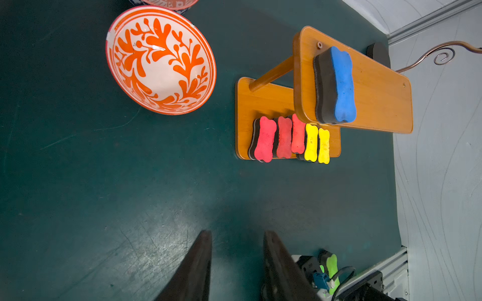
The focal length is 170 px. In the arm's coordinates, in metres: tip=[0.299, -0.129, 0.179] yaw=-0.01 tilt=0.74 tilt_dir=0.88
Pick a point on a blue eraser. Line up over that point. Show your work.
Blue eraser: at (332, 63)
Spot straight below the gripper: (179, 192)
Gap right in the picture ≈ 0.109 m
Gap up in the picture ≈ 0.130 m
Picture right, in the arm's axes = (cos(yaw), sin(yaw)) = (cos(-0.01), sin(-0.01)) = (1.000, -0.010)
Picture up, in the arm's axes = (-sin(yaw), cos(yaw)) = (0.010, 1.000)
Move = gap right × picture right + gap up × picture up = 0.109 × (1.000, -0.010) + 0.130 × (0.010, 1.000) = (0.110, 0.129) m
Target = tip + move = (0.299, -0.129) + (0.110, 0.129) = (0.409, 0.000) m
Length of the move = √(0.110² + 0.129²) = 0.170 m
Lined up before moving (within 0.02 m)? 0.170 ≥ 0.02, so no
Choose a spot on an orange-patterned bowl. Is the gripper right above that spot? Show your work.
Orange-patterned bowl: at (161, 62)
Spot straight below the gripper: (179, 192)
Gap right in the picture ≈ -0.030 m
Gap up in the picture ≈ 0.166 m
Picture right, in the arm's axes = (cos(yaw), sin(yaw)) = (cos(-0.01), sin(-0.01)) = (1.000, -0.010)
Picture up, in the arm's axes = (-sin(yaw), cos(yaw)) = (0.010, 1.000)
Move = gap right × picture right + gap up × picture up = -0.030 × (1.000, -0.010) + 0.166 × (0.010, 1.000) = (-0.028, 0.166) m
Target = tip + move = (0.299, -0.129) + (-0.028, 0.166) = (0.271, 0.037) m
Length of the move = √((-0.028)² + 0.166²) = 0.168 m
Lined up (within 0.02 m)? 0.168 ≥ 0.02, so no
